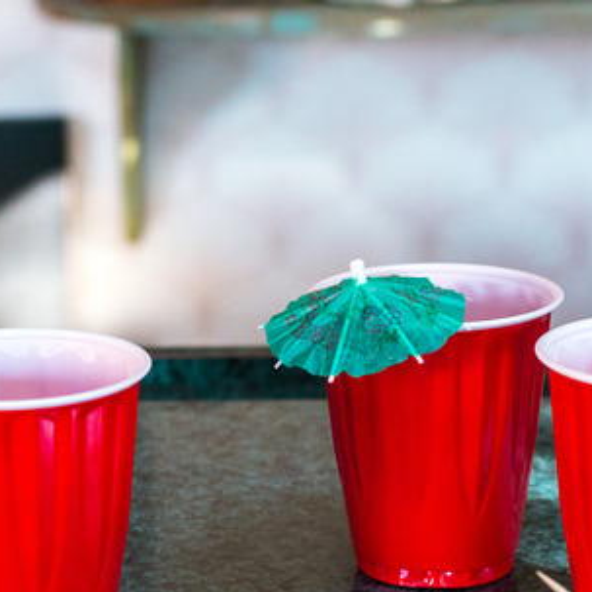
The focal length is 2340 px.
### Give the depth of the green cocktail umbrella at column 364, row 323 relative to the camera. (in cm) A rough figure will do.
approx. 86 centimeters

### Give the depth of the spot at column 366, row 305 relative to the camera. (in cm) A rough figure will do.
approx. 86 centimeters

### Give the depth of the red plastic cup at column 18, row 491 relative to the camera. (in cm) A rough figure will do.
approx. 82 centimeters

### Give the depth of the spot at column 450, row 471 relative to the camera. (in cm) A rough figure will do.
approx. 89 centimeters

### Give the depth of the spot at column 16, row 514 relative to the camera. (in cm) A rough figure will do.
approx. 82 centimeters

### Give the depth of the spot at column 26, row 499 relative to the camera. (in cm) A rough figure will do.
approx. 82 centimeters

